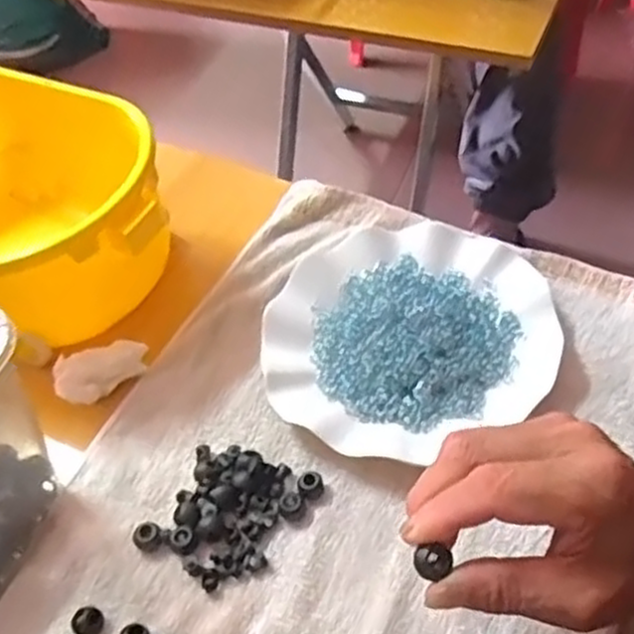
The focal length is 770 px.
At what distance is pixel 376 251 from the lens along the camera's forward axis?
537 millimetres

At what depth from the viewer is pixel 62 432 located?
0.611 meters

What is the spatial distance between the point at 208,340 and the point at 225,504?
12.8cm

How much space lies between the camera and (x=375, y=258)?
53.6 centimetres

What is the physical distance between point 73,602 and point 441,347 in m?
0.250

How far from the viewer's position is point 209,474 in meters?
0.452

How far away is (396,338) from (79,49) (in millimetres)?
1574

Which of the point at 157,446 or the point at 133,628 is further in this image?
the point at 157,446

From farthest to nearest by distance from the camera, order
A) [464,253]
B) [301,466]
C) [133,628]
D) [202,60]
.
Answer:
[202,60] → [464,253] → [301,466] → [133,628]

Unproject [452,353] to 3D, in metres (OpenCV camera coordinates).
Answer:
(0.084, 0.023, 0.465)

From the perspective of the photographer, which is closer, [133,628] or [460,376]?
[133,628]

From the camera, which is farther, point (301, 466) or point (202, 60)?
point (202, 60)

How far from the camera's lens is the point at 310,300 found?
1.713ft

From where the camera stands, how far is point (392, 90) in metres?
1.402

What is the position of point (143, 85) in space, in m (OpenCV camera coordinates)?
(-0.401, -0.541, 1.896)

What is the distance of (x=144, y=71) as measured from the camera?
186.4 centimetres

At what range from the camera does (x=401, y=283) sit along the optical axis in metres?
0.497

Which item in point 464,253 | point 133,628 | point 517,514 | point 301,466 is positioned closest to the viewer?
point 517,514

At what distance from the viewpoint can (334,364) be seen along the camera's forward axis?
481mm

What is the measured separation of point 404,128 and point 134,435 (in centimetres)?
109.4

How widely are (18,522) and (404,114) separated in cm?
116.1

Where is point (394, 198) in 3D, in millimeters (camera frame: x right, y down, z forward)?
(157, -235, 1545)

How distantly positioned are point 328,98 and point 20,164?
876mm
